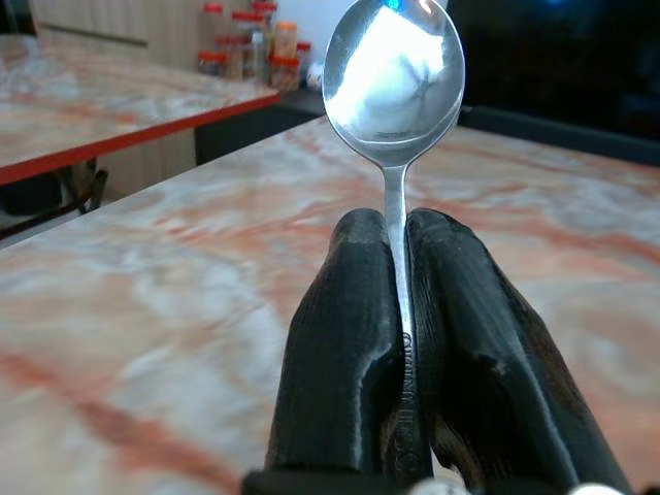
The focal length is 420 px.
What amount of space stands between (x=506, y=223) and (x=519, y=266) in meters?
0.082

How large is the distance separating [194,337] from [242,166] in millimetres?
270

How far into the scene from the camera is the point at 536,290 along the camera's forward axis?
0.304 meters

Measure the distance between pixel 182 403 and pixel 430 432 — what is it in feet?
0.520

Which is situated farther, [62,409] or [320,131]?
[320,131]

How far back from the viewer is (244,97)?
0.759 metres

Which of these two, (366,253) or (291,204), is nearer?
(366,253)

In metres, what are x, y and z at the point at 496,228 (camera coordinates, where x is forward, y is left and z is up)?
(0.387, -0.155, 0.014)

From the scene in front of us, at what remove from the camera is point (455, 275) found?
6.7 cm

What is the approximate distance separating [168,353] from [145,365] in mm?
12

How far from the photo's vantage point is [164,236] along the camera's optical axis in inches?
12.53

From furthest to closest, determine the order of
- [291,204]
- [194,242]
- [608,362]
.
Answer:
[291,204]
[194,242]
[608,362]

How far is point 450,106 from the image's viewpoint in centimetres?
11.4

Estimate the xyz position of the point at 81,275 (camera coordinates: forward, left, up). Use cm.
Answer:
(26.8, 16.0, -2.1)

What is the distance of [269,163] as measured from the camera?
47.7 centimetres

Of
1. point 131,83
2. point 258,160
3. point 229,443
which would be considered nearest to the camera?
point 229,443

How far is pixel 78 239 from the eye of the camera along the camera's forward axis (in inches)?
12.00

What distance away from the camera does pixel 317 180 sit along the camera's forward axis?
1.456ft

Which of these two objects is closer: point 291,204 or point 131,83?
point 291,204

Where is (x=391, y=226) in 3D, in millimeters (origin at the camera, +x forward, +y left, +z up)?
(102, -15, 4)

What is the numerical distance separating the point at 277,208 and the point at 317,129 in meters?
0.279

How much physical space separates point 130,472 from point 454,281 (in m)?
0.163

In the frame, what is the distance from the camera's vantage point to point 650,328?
0.907 ft
